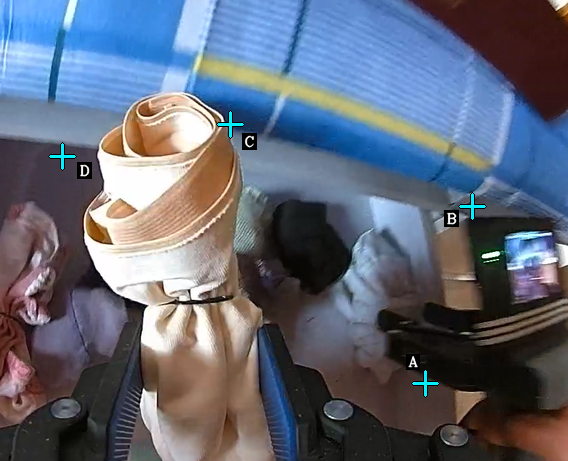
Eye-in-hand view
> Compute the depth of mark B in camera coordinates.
That's 39.3 centimetres.
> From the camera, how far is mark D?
31.9 centimetres, roughly.
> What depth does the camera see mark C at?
That's 14.1 centimetres.
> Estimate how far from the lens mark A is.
36.4 centimetres.
